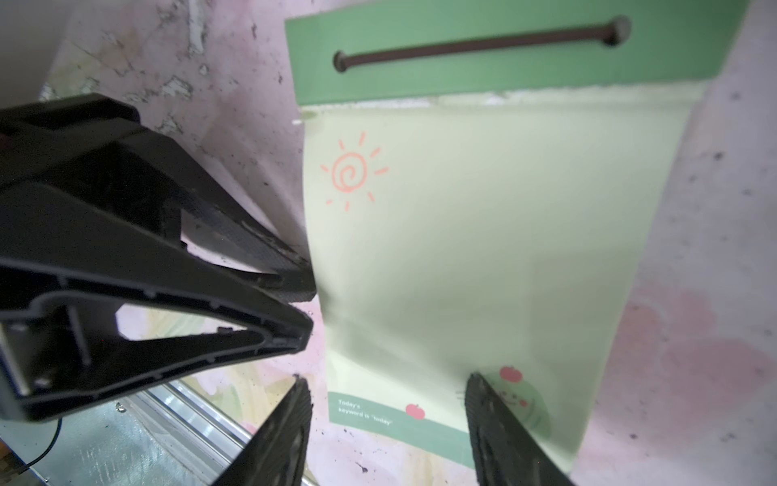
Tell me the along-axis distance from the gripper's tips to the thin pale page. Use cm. 0.6 cm.
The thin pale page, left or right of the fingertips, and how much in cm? About 2.5 cm to the right.
